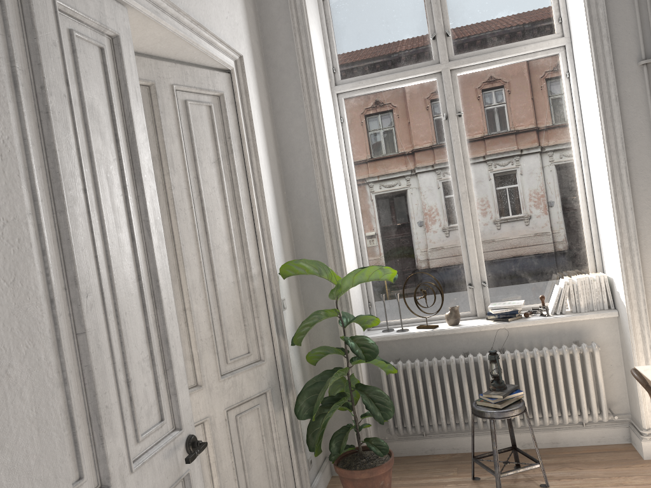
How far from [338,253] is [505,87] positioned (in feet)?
5.79

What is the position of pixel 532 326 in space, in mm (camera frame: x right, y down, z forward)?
(1482, 559, 4036)

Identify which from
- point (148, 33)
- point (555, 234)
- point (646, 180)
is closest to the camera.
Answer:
point (148, 33)

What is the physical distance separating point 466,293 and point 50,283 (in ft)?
10.8

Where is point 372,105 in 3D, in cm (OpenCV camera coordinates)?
(37, -112, 443)

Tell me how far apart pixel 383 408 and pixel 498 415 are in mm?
705

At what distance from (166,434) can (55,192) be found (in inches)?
40.2

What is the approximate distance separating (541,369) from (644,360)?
24.9 inches

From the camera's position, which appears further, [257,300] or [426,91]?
[426,91]

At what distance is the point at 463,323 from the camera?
13.8ft

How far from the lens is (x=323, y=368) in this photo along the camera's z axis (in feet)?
13.5

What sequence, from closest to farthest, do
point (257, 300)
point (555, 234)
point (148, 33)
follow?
point (148, 33)
point (257, 300)
point (555, 234)

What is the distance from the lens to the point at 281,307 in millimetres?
3505

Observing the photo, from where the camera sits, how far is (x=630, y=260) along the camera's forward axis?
361 cm

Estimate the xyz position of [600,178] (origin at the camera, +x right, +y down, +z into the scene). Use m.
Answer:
(1.86, -0.47, 3.81)

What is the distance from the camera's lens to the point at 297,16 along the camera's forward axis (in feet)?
13.1

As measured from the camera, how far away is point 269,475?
130 inches

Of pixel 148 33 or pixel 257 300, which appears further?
pixel 257 300

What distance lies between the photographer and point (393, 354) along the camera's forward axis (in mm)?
4270

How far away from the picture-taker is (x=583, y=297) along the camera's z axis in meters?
3.94

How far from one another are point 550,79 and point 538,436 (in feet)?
8.51

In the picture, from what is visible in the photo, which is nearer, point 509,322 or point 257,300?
point 257,300

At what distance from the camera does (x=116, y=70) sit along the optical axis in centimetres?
222
